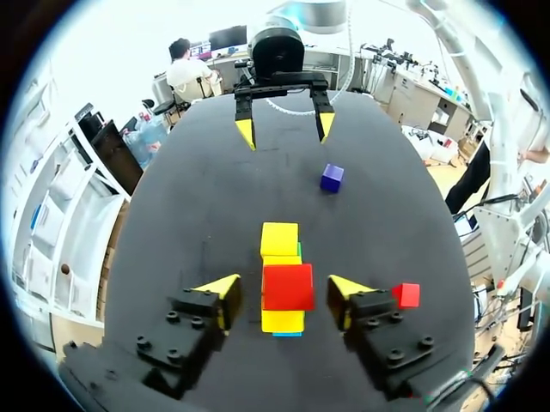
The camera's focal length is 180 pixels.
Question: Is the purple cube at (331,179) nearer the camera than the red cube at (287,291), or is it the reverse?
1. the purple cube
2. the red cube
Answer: 2.

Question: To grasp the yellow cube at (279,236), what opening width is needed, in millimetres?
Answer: 31 mm

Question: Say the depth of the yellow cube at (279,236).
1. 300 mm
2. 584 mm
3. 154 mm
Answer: 3.

